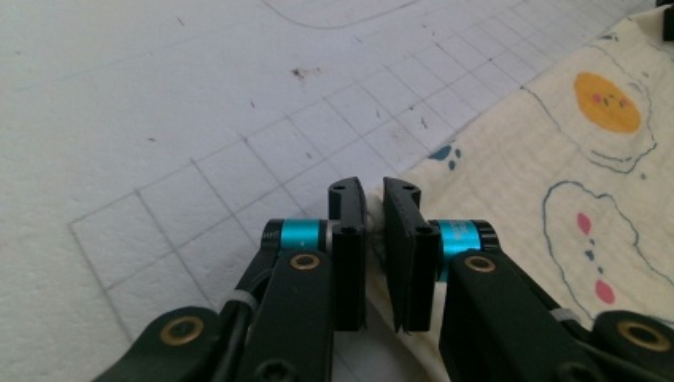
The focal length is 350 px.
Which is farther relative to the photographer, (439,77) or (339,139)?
(439,77)

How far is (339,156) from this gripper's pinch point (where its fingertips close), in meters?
0.029

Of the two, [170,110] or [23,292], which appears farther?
[170,110]

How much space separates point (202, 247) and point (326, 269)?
0.176 ft

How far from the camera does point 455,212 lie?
0.379 ft

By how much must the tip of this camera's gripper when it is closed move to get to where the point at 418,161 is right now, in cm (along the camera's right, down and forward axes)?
(2.3, -1.9, 2.3)

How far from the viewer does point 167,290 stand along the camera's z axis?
0.096 meters

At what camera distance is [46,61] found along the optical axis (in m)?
0.127

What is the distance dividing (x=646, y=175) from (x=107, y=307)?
22.4 cm

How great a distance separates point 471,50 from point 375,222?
0.137 metres

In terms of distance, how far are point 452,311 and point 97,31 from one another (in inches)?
6.53

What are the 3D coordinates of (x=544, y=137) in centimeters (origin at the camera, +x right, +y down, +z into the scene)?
(9.5, -2.5, 15.8)

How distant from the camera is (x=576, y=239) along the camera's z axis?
123 millimetres

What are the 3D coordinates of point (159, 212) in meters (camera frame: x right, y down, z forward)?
(-0.055, 0.007, 0.107)

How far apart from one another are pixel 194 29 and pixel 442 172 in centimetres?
12.3

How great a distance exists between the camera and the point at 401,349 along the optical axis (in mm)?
93

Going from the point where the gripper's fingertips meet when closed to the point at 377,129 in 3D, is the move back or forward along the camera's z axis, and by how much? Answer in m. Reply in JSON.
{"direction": "forward", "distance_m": 0.029}

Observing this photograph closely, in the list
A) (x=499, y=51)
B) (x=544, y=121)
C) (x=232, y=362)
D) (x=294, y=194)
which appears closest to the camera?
(x=232, y=362)

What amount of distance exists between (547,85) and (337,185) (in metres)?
0.144

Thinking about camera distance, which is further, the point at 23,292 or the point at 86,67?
the point at 86,67

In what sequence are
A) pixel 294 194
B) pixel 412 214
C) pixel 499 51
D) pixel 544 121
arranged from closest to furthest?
pixel 412 214 < pixel 294 194 < pixel 544 121 < pixel 499 51

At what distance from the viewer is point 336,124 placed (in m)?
0.140

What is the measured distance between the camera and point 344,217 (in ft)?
0.266

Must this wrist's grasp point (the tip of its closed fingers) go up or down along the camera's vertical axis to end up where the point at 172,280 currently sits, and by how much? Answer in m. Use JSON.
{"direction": "down", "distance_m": 0.018}

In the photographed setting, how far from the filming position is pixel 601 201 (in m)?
0.143

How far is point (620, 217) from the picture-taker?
5.49 inches

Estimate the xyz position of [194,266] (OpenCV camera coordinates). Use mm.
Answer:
(-42, 22, 101)
